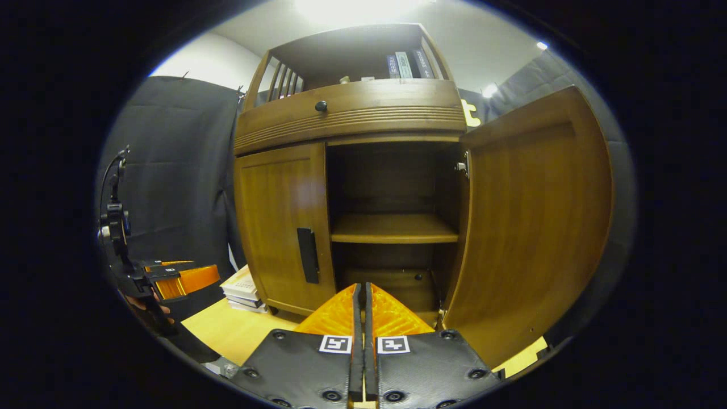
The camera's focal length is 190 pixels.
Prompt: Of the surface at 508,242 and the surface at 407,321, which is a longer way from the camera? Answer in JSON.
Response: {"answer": "surface at 508,242"}

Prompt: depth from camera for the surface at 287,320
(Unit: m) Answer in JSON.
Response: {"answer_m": 0.507}

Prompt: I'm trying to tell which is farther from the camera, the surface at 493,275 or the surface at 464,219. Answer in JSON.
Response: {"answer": "surface at 464,219"}

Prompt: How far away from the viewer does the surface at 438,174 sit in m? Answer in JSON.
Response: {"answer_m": 0.560}

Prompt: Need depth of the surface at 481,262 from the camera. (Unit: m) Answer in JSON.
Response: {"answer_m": 0.248}

